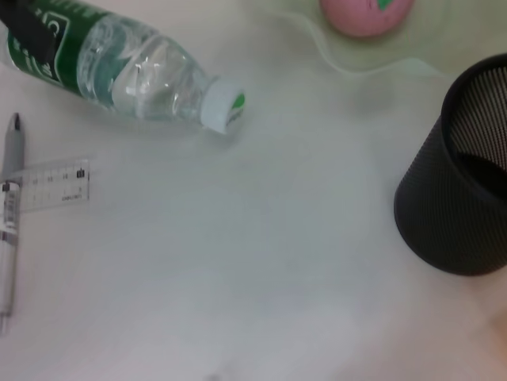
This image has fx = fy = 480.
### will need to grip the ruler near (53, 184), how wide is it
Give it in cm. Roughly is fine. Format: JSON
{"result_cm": 4}

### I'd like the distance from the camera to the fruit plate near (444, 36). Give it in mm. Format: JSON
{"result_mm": 344}

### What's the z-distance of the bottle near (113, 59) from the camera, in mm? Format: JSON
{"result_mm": 289}

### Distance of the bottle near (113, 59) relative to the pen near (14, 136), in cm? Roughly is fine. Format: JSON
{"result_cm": 9}

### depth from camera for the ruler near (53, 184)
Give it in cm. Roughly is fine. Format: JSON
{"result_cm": 32}

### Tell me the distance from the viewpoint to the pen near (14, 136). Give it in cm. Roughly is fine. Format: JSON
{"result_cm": 32}

